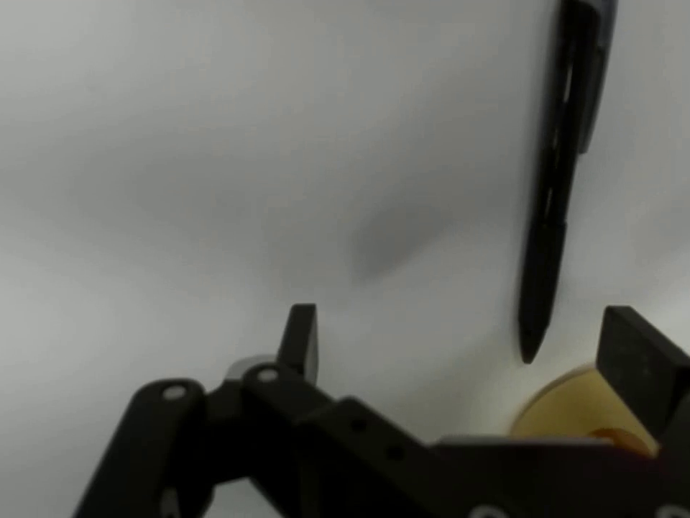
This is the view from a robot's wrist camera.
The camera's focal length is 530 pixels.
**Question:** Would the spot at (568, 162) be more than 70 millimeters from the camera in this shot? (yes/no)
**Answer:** yes

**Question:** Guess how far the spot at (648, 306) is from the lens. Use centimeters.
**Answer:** 19.5 centimeters

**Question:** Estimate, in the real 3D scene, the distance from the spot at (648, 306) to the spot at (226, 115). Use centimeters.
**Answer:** 16.6 centimeters

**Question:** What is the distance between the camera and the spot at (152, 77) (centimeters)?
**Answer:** 14.8 centimeters

